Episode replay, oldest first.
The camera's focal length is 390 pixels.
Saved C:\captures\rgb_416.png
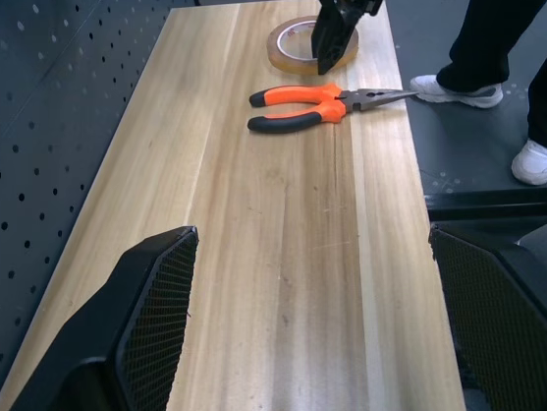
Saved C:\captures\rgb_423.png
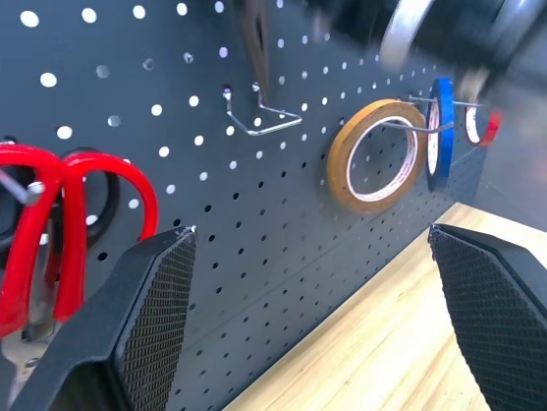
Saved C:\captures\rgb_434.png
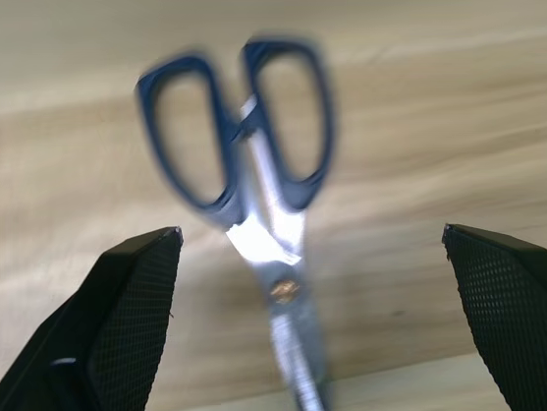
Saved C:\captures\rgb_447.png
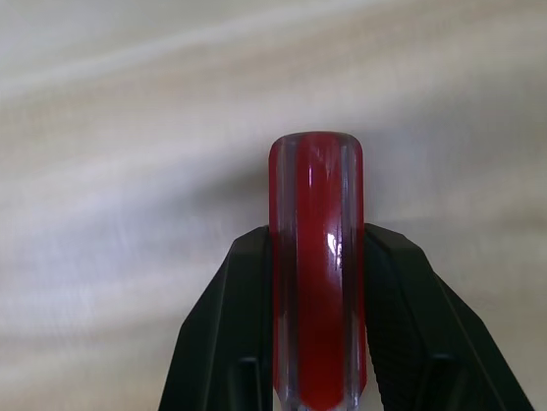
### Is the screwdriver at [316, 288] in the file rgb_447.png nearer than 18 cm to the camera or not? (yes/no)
yes

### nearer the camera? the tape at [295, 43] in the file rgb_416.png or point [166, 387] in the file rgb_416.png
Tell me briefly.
Point [166, 387] in the file rgb_416.png, I think.

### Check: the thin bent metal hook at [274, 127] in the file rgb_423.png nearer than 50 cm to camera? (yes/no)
yes

